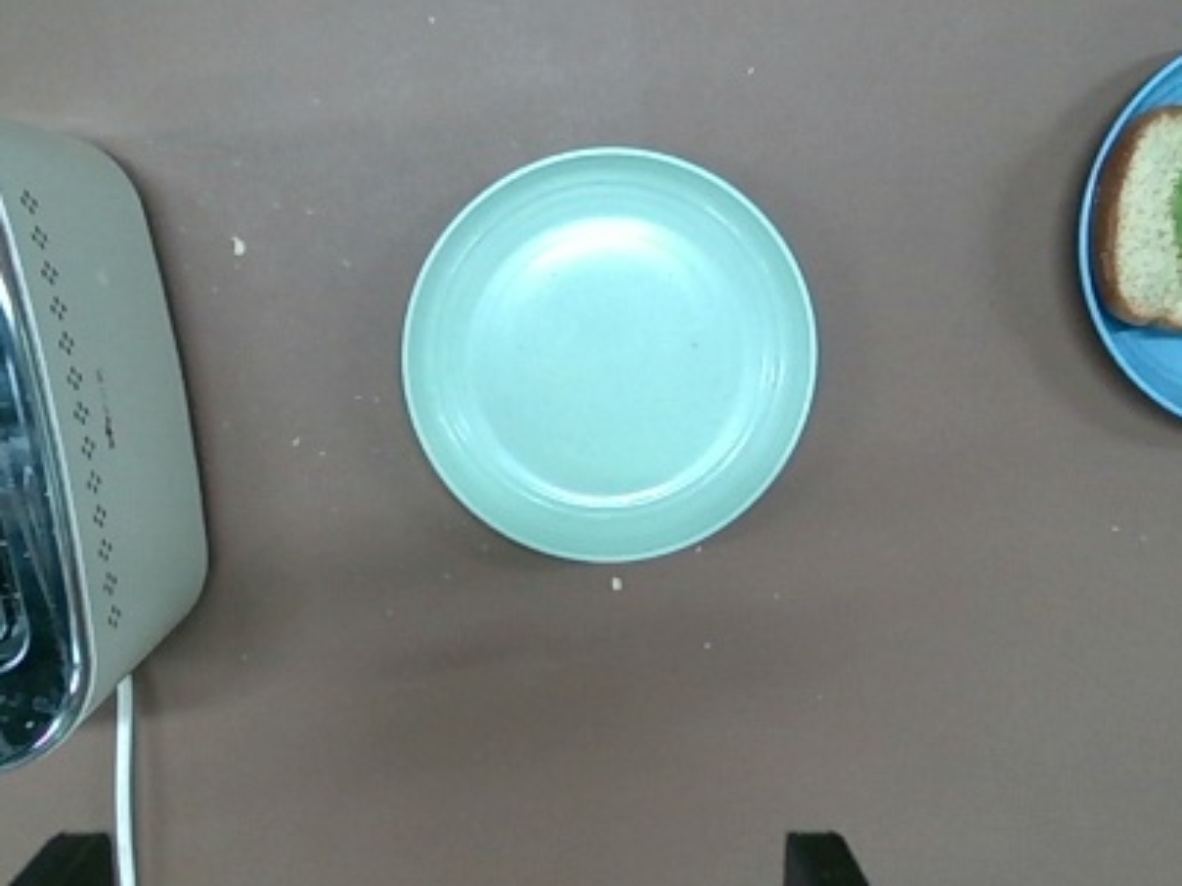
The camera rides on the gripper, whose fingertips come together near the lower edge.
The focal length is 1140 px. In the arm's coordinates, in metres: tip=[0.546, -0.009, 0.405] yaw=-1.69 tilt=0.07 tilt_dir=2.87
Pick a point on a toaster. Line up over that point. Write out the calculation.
Toaster: pixel (107, 444)
Spot straight below the gripper: (514, 419)
Offset right in the picture ≈ -0.156 m
Offset up in the picture ≈ 0.014 m, after correcting for the viewing angle (in raw pixels, the point is below the landing spot)
Picture right, in the arm's axes = (cos(yaw), sin(yaw)) = (cos(-1.69), sin(-1.69)) = (-0.119, -0.993)
Picture up, in the arm's axes = (-sin(yaw), cos(yaw)) = (0.993, -0.119)
Move = offset right · picture right + offset up · picture up = -0.156 · (-0.119, -0.993) + 0.014 · (0.993, -0.119) = (0.032, 0.153) m
Target = tip + move = (0.546, -0.009) + (0.032, 0.153) = (0.578, 0.144) m
Distance to move = √(0.032² + 0.153²) = 0.156 m
Lined up already (within 0.02 m)? 0.156 ≥ 0.02, so no
